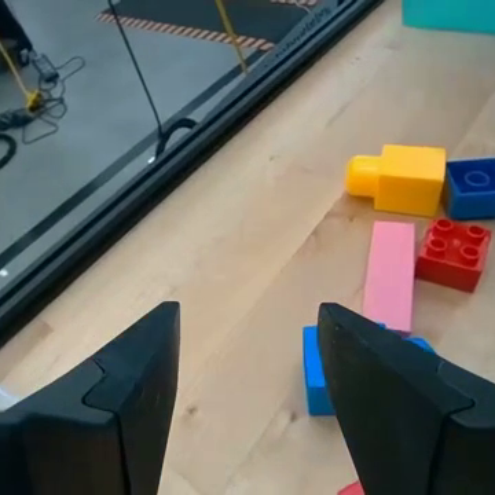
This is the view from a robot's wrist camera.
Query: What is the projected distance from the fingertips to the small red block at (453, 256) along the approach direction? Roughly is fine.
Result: 128 millimetres
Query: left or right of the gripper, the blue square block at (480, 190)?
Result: right
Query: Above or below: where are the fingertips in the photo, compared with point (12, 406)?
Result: above
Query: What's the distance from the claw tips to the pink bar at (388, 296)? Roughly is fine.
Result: 149 millimetres
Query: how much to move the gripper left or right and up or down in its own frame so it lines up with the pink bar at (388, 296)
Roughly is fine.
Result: right: 84 millimetres, down: 46 millimetres
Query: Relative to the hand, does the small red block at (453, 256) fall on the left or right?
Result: right
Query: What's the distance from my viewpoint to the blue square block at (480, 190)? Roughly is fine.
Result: 263 millimetres
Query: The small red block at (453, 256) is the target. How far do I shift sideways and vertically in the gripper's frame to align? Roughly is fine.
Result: right: 122 millimetres, down: 28 millimetres
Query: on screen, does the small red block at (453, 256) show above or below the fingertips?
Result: above
